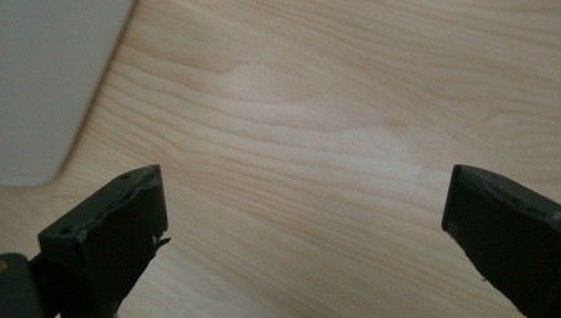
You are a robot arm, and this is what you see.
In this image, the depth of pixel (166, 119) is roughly 0.180 m.
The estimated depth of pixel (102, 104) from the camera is 0.185 m.
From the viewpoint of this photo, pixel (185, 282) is 0.164 m away.
